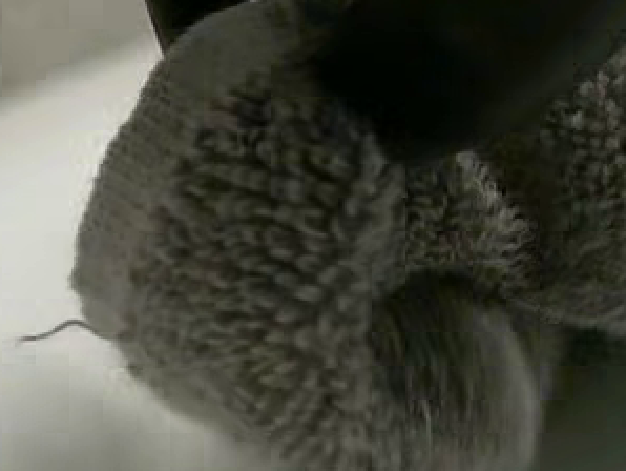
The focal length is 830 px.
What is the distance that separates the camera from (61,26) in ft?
2.251

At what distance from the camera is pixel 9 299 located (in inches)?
12.53

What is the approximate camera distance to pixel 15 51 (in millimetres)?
662

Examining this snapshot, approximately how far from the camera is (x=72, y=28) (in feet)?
2.277

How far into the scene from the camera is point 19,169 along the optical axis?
0.474m

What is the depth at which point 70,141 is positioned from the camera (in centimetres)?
50.0

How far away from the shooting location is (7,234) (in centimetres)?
38.2

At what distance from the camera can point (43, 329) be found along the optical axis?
11.44 inches
